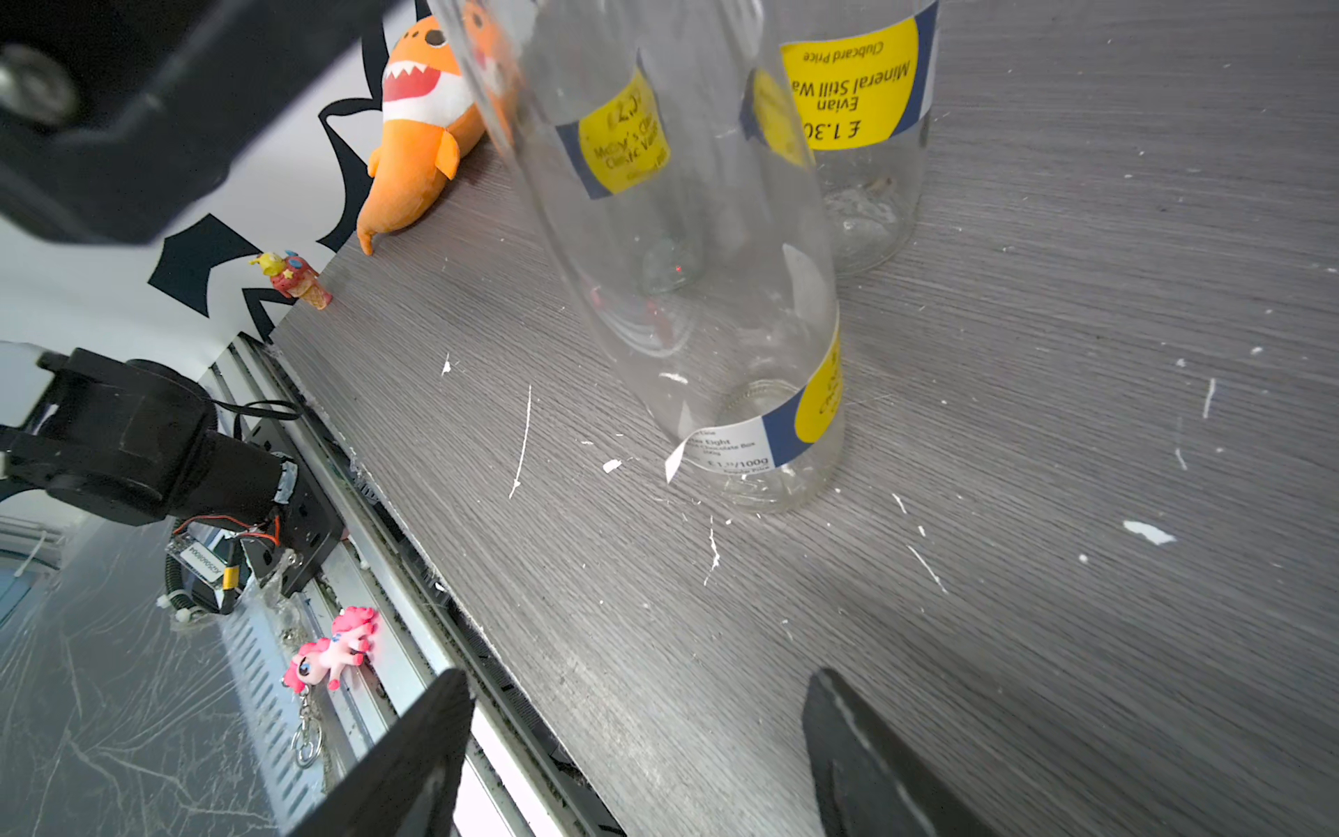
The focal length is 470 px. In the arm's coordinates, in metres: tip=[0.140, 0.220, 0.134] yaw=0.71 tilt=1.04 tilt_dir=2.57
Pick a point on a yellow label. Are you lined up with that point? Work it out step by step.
Yellow label: at (820, 402)
Going straight down, the gripper lands at: (776, 698)
Offset right in the picture ≈ 0.040 m
Offset up in the picture ≈ 0.079 m
Picture right, in the arm's axes = (cos(yaw), sin(yaw)) = (cos(0.71), sin(0.71)) = (0.758, 0.652)
Picture up, in the arm's axes = (-sin(yaw), cos(yaw)) = (-0.652, 0.758)
Move = offset right · picture right + offset up · picture up = 0.040 · (0.758, 0.652) + 0.079 · (-0.652, 0.758) = (-0.021, 0.086) m
Target = tip + move = (0.140, 0.220) + (-0.021, 0.086) = (0.119, 0.306) m
Length of the move = √((-0.021)² + 0.086²) = 0.089 m
Lined up (within 0.02 m)? 0.089 ≥ 0.02, so no
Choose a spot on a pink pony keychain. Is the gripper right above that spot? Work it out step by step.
Pink pony keychain: at (323, 658)
Going straight down, the gripper lands at: (776, 698)
Offset right in the picture ≈ -0.265 m
Offset up in the picture ≈ 0.019 m
Picture right, in the arm's axes = (cos(yaw), sin(yaw)) = (cos(0.71), sin(0.71)) = (0.758, 0.652)
Picture up, in the arm's axes = (-sin(yaw), cos(yaw)) = (-0.652, 0.758)
Move = offset right · picture right + offset up · picture up = -0.265 · (0.758, 0.652) + 0.019 · (-0.652, 0.758) = (-0.213, -0.158) m
Target = tip + move = (0.140, 0.220) + (-0.213, -0.158) = (-0.073, 0.062) m
Length of the move = √((-0.213)² + (-0.158)²) = 0.265 m
Lined up (within 0.02 m)? 0.265 ≥ 0.02, so no
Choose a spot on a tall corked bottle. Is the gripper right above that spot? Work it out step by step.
Tall corked bottle: at (858, 47)
Going straight down, the gripper lands at: (776, 698)
Offset right in the picture ≈ 0.075 m
Offset up in the picture ≈ 0.173 m
Picture right, in the arm's axes = (cos(yaw), sin(yaw)) = (cos(0.71), sin(0.71)) = (0.758, 0.652)
Picture up, in the arm's axes = (-sin(yaw), cos(yaw)) = (-0.652, 0.758)
Move = offset right · picture right + offset up · picture up = 0.075 · (0.758, 0.652) + 0.173 · (-0.652, 0.758) = (-0.056, 0.180) m
Target = tip + move = (0.140, 0.220) + (-0.056, 0.180) = (0.084, 0.400) m
Length of the move = √((-0.056)² + 0.180²) = 0.189 m
Lined up (within 0.02 m)? 0.189 ≥ 0.02, so no
